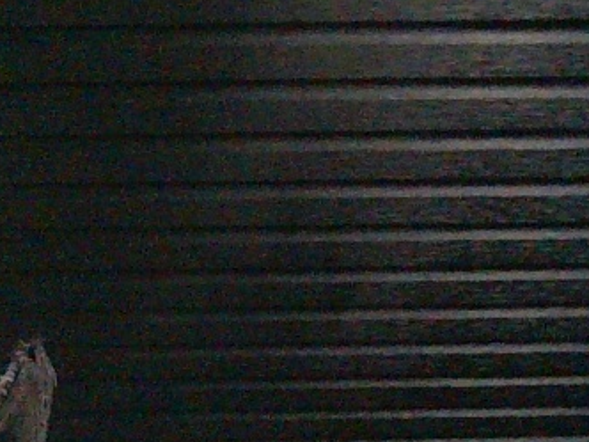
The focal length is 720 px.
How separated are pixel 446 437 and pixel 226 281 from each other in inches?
5.88

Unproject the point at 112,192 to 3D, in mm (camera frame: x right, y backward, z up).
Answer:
(-76, -296, 12)

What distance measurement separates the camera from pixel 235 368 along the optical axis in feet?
1.17

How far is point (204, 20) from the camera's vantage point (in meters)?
0.26

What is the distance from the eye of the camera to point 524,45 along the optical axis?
0.27 m

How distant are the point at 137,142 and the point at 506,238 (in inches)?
6.39

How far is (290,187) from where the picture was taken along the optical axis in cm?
30.1

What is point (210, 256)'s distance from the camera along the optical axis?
1.025 feet

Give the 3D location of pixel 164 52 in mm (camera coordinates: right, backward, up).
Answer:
(-49, -265, 63)

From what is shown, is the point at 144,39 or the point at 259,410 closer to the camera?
the point at 144,39

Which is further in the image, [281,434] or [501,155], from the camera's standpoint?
[281,434]

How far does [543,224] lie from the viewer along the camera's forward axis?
1.022 feet

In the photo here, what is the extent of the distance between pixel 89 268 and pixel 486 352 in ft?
0.64

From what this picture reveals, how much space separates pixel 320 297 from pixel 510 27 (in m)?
0.14

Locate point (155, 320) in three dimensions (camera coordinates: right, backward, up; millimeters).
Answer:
(-64, -329, -46)

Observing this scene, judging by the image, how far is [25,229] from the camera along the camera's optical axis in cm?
29.9

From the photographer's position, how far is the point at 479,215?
30.6cm

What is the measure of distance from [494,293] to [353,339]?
2.79 inches

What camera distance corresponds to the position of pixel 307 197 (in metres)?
0.30

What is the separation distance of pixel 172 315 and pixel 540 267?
0.550 ft
